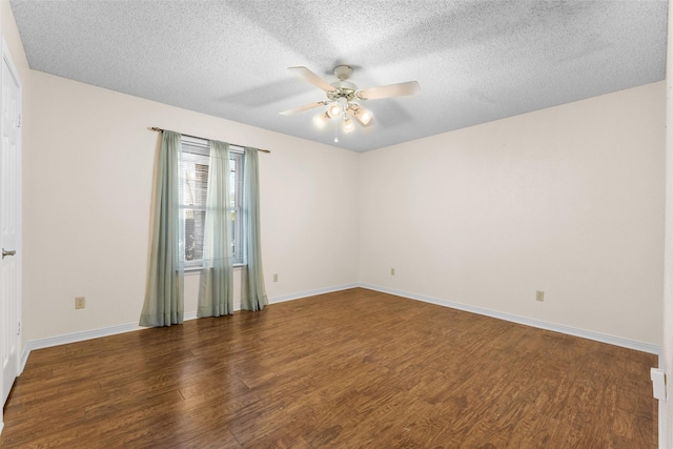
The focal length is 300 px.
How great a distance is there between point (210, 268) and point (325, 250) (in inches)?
78.8

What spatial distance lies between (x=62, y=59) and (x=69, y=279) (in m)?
2.01

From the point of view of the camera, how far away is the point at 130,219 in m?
3.33

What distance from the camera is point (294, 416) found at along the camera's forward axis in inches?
73.4

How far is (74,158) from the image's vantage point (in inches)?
118

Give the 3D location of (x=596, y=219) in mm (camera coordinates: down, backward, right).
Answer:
(-55, -3193, 2745)

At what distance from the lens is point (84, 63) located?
8.68 feet

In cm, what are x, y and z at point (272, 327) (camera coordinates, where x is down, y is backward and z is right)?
(118, -347, -73)

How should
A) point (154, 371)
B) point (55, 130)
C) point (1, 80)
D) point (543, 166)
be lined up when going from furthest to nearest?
point (543, 166) → point (55, 130) → point (154, 371) → point (1, 80)

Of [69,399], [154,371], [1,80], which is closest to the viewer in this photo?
[1,80]

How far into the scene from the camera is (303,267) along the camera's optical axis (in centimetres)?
495

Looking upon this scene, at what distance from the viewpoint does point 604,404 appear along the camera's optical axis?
2033 mm

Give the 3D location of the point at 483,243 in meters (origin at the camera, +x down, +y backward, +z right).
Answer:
(0.26, -4.10, 1.99)

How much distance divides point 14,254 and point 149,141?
1784 millimetres

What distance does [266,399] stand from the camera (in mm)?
2049

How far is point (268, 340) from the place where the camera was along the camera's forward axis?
10.2 feet

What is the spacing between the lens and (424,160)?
15.6 feet

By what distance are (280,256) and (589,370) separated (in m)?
3.73

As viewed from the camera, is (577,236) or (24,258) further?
(577,236)

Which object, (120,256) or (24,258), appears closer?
(24,258)

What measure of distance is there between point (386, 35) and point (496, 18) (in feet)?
2.37

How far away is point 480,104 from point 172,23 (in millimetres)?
3064

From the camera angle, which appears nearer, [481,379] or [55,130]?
[481,379]
